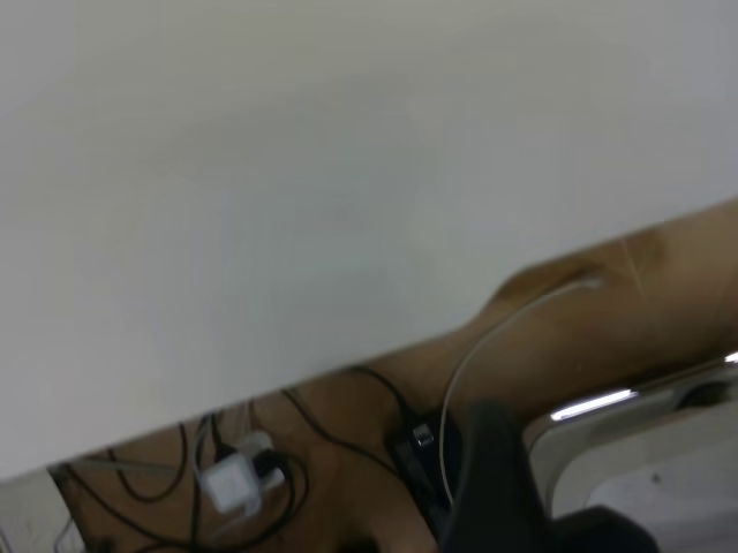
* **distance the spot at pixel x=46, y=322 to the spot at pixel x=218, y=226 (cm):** 13.2
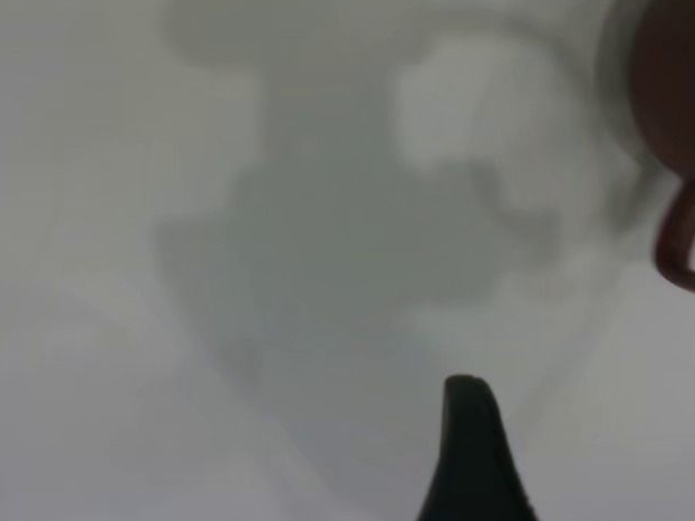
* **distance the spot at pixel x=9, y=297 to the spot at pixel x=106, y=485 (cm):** 9.8
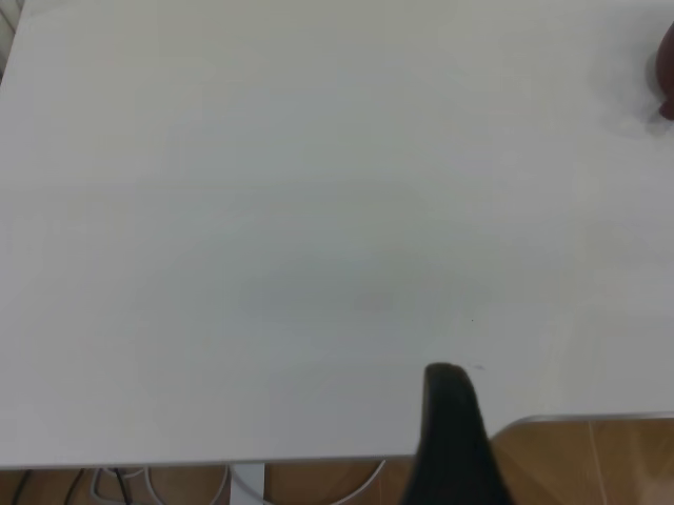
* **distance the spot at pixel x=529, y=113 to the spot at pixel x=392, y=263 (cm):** 19.3
